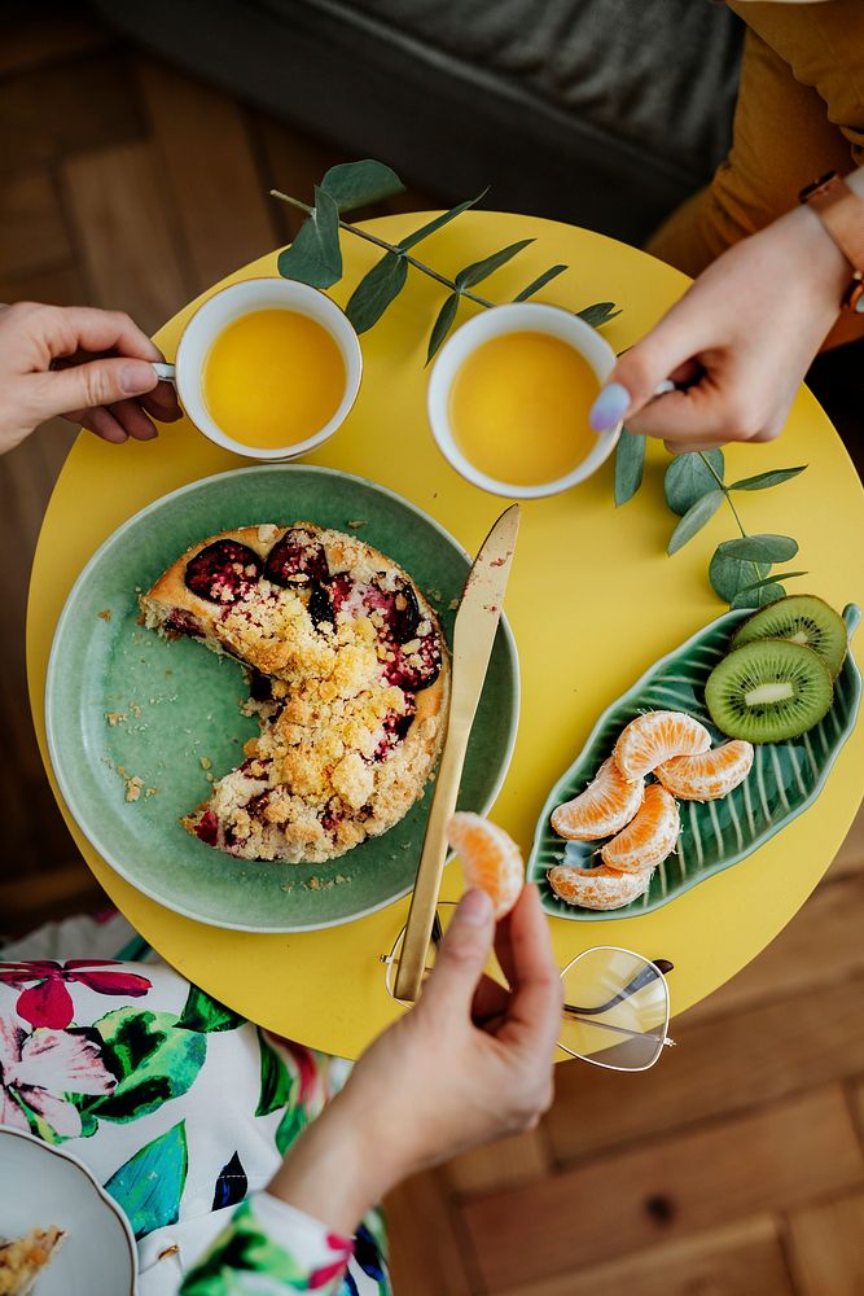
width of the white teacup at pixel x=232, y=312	0.087 metres.
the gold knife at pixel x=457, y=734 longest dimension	0.226 metres.
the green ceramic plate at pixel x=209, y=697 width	0.214 metres.
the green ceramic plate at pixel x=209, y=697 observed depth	0.677 metres.
